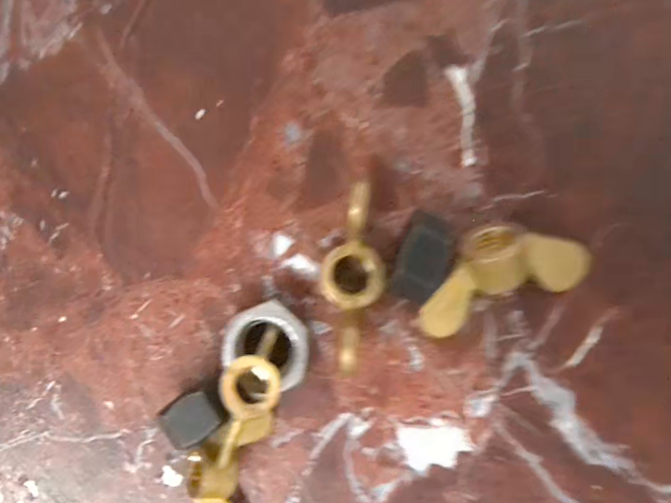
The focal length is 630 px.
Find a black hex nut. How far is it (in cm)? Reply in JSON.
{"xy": [425, 254], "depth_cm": 16.4}
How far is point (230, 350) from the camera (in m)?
0.173
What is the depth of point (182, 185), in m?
0.184
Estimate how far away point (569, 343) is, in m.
0.184
